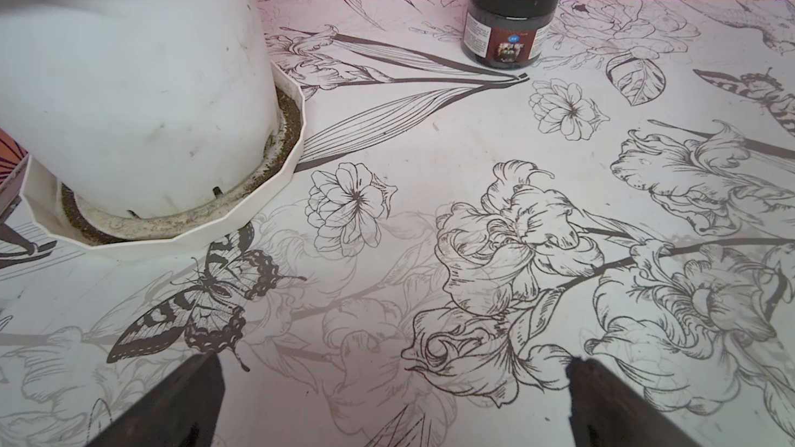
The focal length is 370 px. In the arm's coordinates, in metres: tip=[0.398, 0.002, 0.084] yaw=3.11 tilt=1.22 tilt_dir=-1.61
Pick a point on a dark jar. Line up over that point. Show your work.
Dark jar: pixel (510, 13)
Where the gripper would land: (397, 437)
Offset right in the image: about 0.087 m
Offset up in the image: about 0.238 m
Image right, in the arm's axes = (cos(yaw), sin(yaw)) = (cos(3.11), sin(3.11)) = (-1.000, 0.032)
Image up, in the arm's axes = (-sin(yaw), cos(yaw)) = (-0.032, -1.000)
Move = offset right * image right + offset up * image up = 0.087 * (-1.000, 0.032) + 0.238 * (-0.032, -1.000) = (-0.095, -0.235) m
Goal = tip + move = (0.398, 0.002) + (-0.095, -0.235) = (0.303, -0.233) m
Length of the move = sqrt((-0.095)^2 + (-0.235)^2) = 0.253 m
Already lined up (within 0.02 m)? 0.253 >= 0.02, so no
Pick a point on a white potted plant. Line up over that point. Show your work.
White potted plant: pixel (116, 76)
Where the gripper would land: (397, 437)
Offset right in the image: about -0.111 m
Offset up in the image: about 0.099 m
Image right, in the arm's axes = (cos(yaw), sin(yaw)) = (cos(3.11), sin(3.11)) = (-1.000, 0.032)
Image up, in the arm's axes = (-sin(yaw), cos(yaw)) = (-0.032, -1.000)
Move = offset right * image right + offset up * image up = -0.111 * (-1.000, 0.032) + 0.099 * (-0.032, -1.000) = (0.108, -0.103) m
Goal = tip + move = (0.398, 0.002) + (0.108, -0.103) = (0.506, -0.101) m
Length of the move = sqrt(0.108^2 + (-0.103)^2) = 0.149 m
Already lined up (within 0.02 m)? 0.149 >= 0.02, so no
